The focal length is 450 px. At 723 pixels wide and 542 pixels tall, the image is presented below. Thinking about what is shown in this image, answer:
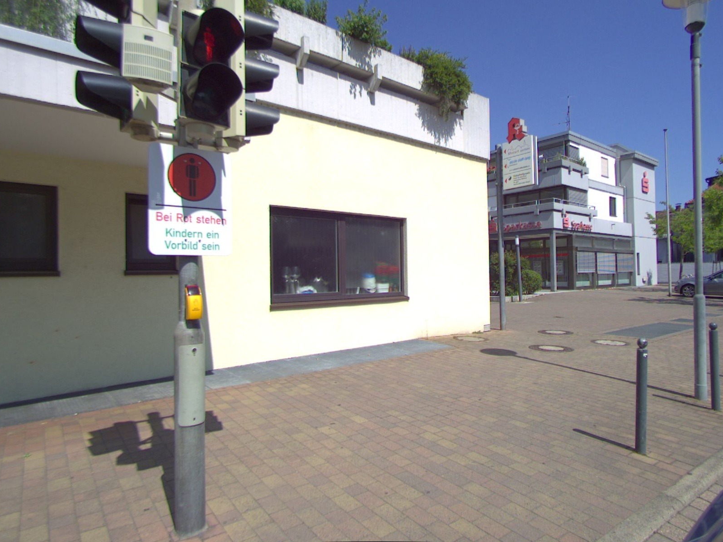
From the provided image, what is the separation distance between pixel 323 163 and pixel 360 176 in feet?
2.55

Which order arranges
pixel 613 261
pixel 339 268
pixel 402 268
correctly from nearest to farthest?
pixel 339 268 → pixel 402 268 → pixel 613 261

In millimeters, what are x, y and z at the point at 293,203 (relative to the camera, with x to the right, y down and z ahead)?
(-1084, -1041, 7220)

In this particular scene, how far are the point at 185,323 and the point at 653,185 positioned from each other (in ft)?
123

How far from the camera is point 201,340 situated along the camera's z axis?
631 centimetres

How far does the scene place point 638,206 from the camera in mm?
31544

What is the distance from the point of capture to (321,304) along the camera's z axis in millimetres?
7421

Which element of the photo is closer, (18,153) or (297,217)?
(18,153)

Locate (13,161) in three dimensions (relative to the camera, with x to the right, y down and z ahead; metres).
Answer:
(-3.81, -1.16, 5.06)

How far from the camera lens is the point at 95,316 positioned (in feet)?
17.7

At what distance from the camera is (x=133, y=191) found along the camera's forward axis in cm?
580

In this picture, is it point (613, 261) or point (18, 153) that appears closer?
point (18, 153)

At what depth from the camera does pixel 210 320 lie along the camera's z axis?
640 cm

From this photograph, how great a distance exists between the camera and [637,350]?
770 cm

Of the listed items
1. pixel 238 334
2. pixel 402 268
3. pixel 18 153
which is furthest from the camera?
pixel 402 268

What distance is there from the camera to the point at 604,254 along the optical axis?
28298mm

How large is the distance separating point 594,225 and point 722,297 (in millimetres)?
8574

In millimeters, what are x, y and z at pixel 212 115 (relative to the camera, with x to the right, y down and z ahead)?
(-789, -794, 2400)

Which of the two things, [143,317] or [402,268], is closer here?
[143,317]

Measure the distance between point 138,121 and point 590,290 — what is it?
87.7 ft

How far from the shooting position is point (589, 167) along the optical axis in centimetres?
2824

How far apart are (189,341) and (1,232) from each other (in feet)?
7.77

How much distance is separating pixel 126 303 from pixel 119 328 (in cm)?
30
